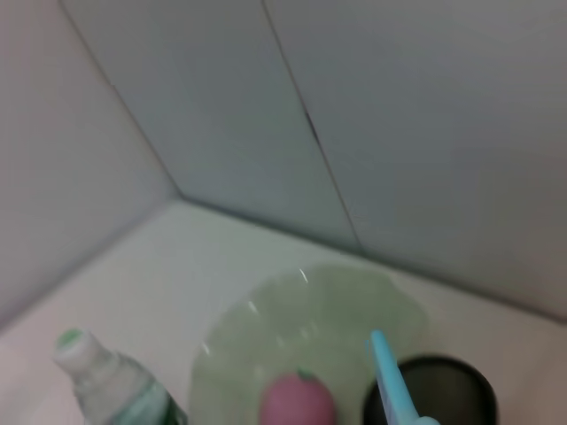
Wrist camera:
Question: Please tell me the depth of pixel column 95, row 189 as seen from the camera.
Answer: Roughly 84.8 centimeters

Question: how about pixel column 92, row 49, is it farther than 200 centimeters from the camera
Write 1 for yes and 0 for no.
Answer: 0

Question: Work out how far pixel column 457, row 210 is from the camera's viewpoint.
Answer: Roughly 47.3 centimeters

